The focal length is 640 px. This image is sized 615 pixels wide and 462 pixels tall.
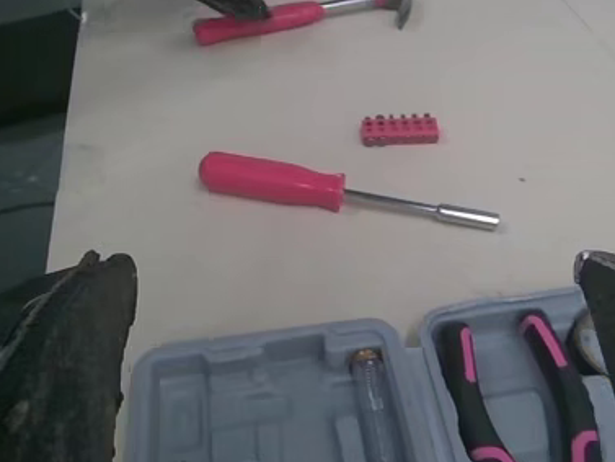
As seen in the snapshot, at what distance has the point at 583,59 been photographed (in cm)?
46.9

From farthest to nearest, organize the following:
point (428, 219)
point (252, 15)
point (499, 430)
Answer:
point (252, 15)
point (428, 219)
point (499, 430)

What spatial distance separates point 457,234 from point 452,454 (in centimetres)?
13.5

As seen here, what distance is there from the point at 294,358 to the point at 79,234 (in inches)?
5.98

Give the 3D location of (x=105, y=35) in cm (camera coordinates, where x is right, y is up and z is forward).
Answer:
(-15.7, 15.2, 49.5)

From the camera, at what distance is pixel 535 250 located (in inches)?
13.67

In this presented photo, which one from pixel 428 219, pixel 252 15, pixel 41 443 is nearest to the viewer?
pixel 41 443

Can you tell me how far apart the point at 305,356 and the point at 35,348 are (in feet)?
0.78

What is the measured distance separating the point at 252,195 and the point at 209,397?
0.13 m

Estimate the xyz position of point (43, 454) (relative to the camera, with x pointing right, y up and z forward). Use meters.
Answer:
(-0.027, -0.023, 0.066)

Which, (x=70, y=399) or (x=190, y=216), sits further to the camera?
(x=190, y=216)

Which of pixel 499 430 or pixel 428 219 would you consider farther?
pixel 428 219

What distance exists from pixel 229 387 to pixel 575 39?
1.246ft

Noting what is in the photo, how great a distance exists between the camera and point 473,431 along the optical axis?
26.0 cm

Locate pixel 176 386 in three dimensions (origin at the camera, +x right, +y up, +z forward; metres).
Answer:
(-0.058, -0.068, 0.286)

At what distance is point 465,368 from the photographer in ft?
0.91

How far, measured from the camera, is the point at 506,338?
0.30 metres

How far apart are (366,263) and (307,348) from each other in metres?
0.07

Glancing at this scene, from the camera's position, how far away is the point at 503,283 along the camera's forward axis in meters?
0.33

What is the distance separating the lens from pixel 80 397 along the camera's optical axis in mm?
75

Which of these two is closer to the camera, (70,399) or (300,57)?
(70,399)

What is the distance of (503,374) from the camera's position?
289 mm

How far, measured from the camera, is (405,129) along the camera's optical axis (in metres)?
0.41
